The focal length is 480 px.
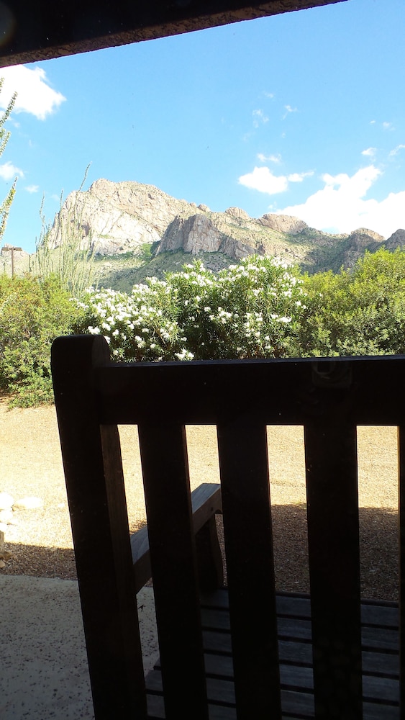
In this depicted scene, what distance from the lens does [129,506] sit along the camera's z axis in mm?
3873

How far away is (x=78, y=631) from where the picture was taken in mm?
2082

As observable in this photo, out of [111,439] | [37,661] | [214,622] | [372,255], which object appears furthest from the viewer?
[372,255]

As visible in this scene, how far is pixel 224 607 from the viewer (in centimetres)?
146

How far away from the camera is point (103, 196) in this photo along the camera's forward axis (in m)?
67.4

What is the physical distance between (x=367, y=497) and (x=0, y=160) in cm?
726

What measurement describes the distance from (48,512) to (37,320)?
511cm

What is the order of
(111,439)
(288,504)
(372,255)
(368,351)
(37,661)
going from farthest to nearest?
(372,255), (368,351), (288,504), (37,661), (111,439)

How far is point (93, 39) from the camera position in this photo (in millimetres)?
1538

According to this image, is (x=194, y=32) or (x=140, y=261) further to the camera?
(x=140, y=261)

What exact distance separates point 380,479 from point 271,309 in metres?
4.35

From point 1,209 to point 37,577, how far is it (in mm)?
7963

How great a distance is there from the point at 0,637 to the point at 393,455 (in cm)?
391

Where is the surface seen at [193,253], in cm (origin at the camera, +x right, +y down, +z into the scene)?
(-82, -1013, 4581)

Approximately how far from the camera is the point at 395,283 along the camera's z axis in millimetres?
8359

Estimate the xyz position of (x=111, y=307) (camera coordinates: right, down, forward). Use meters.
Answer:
(-1.53, -0.88, 8.09)

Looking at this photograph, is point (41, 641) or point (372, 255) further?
point (372, 255)

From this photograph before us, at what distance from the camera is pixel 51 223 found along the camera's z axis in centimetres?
1355

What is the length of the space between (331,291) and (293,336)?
1250 mm

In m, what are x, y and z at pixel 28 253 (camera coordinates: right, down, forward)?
(-5.33, -3.27, 14.71)

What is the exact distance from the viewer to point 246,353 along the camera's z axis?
811 cm

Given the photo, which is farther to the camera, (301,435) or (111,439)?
(301,435)

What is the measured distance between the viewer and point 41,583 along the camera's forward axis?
256 cm
